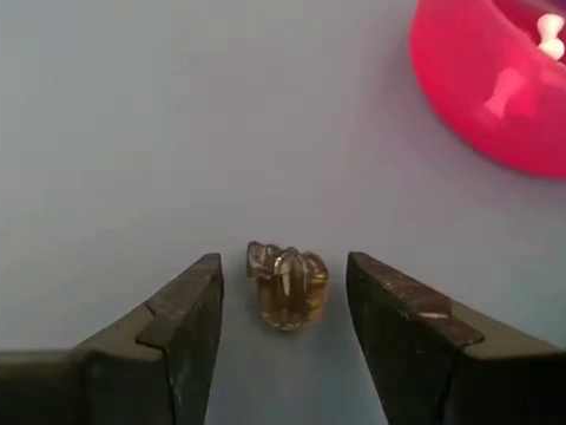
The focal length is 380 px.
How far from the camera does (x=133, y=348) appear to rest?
0.186 feet

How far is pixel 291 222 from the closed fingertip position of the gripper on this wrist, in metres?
0.017

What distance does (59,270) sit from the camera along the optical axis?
97mm

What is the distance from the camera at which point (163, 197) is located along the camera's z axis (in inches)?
4.39

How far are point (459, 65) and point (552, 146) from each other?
38 mm

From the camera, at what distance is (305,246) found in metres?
0.115

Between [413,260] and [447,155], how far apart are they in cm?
4.4

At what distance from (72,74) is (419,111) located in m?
0.123

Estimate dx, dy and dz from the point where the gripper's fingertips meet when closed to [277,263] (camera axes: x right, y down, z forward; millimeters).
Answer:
(-1, -5, -10)

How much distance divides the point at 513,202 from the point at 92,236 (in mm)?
137

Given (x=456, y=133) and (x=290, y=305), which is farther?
(x=456, y=133)

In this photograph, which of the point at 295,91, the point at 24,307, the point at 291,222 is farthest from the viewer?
the point at 295,91

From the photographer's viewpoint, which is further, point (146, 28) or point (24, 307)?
point (146, 28)

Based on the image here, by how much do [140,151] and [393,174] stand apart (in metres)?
0.083

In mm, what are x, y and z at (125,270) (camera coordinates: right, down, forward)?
(-43, 16, 101)

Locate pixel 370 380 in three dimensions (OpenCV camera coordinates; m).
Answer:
(0.023, 0.045, 0.105)

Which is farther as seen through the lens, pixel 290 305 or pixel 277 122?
pixel 277 122

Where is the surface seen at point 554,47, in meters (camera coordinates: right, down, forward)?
(0.107, -0.065, 0.161)

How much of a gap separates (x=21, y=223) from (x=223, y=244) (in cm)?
5.7

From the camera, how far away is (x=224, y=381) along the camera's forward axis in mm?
96

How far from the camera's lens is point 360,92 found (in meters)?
0.143

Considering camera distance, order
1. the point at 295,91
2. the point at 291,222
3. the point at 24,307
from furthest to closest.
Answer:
the point at 295,91 > the point at 291,222 > the point at 24,307

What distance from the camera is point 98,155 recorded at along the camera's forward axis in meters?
0.112

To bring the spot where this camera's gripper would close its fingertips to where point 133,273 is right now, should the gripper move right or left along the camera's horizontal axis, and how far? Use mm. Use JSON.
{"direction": "left", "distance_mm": 41}

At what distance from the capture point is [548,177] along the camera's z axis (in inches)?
5.74

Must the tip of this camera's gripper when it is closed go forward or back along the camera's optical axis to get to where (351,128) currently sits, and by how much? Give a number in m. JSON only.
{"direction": "forward", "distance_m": 0.026}

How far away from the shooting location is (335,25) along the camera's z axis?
6.09 inches
